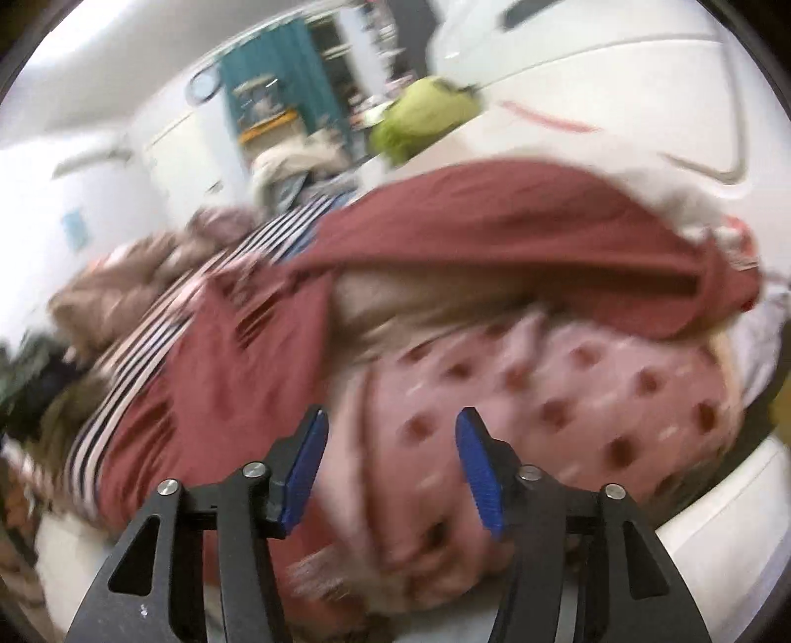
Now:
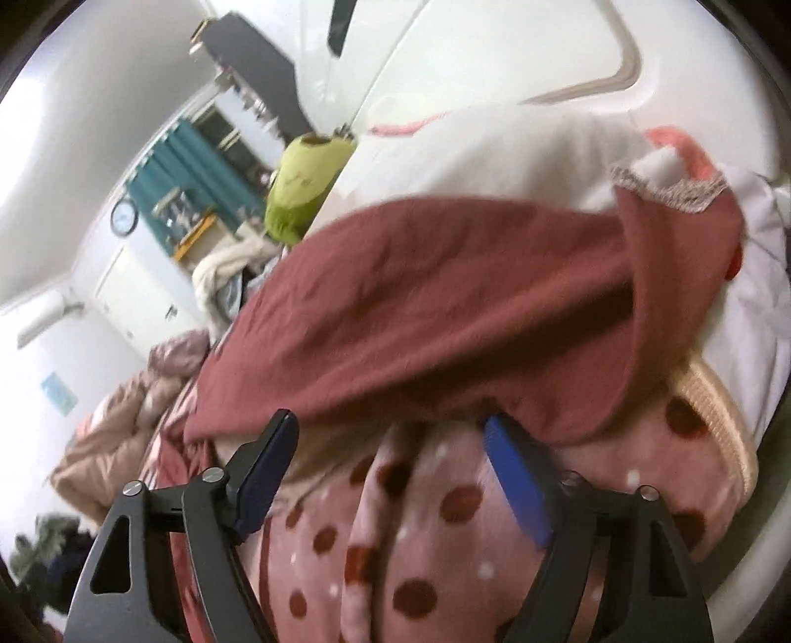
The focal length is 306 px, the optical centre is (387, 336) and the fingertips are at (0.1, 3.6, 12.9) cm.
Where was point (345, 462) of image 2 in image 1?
[479, 320]
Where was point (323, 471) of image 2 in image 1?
[456, 322]
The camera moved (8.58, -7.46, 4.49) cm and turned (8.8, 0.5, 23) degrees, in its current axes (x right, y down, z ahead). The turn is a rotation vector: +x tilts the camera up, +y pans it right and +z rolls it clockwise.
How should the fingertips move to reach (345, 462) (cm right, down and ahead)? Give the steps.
In image 1: (479, 320)
Lens distortion: small
Corrected for the turn = (479, 320) rotated by (-8.8, -0.5, -23) degrees = (472, 332)
Shift in y = 332 - 462 = -130 px
Pixels from centre = 332 - 336 = -4 px
Depth = (focal length * move down - pixels from centre * move ahead) / shift = (306 * (-7.46) - (-4) * 4.49) / (-130) = (-2282.76 - (-17.96)) / (-130) = -2264.8 / (-130) = 17.4 cm
Right of the camera: about -2.6 cm
Down from the camera: about 7.7 cm
From the fingertips = (right, down, depth) - fingertips = (-2.6, 7.7, 17.4) - (0.1, 3.6, 12.9) = (-2.7, 4.1, 4.5) cm
Between the fingers? no
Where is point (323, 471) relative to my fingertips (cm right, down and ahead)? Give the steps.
In image 1: (456, 322)
Lens distortion: small
Corrected for the turn = (456, 322) rotated by (-8.8, -0.5, -23) degrees = (452, 343)
Shift in x = 452 - 323 = 129 px
Pixels from centre = 452 - 387 = 65 px
Depth = (focal length * move right - pixels from centre * move ahead) / shift = (306 * 8.58 - 65 * 4.49) / 129 = (2625.48 - 291.85) / 129 = 2333.63 / 129 = 18.1 cm
Right of the camera: about -4.2 cm
Down from the camera: about 8.8 cm
From the fingertips = (right, down, depth) - fingertips = (-4.2, 8.8, 18.1) - (0.1, 3.6, 12.9) = (-4.3, 5.2, 5.2) cm
Between the fingers? no
